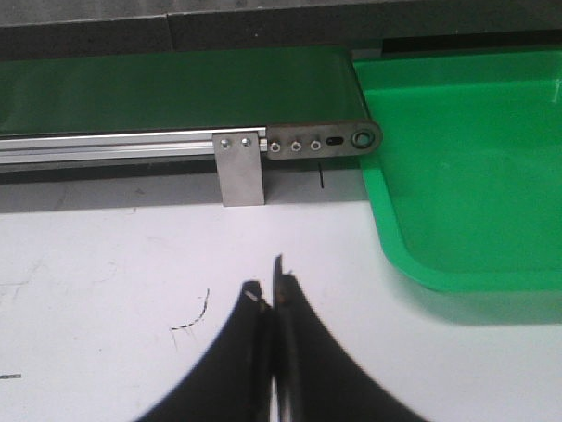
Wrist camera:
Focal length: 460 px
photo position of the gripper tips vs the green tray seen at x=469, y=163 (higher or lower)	lower
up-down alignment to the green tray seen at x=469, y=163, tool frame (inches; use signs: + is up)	-1.8
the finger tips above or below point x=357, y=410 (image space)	above
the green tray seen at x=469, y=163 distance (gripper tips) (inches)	12.8
